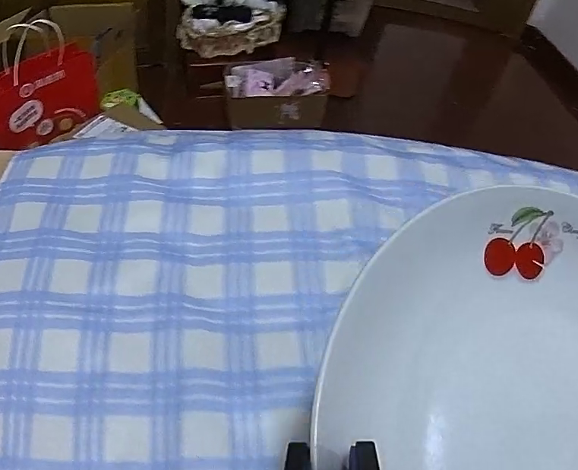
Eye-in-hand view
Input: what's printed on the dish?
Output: It has a pair of red cherries with a green leaf printed near the rim.
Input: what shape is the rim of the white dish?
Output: The rim is curved and looks round, though part of it is out of frame.
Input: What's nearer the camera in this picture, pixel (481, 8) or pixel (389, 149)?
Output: pixel (389, 149)
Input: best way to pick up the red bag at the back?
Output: Lift it by its handles.
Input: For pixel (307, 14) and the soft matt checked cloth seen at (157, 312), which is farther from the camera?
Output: pixel (307, 14)
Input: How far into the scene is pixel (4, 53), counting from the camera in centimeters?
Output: 76
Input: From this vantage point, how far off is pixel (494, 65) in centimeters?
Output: 170
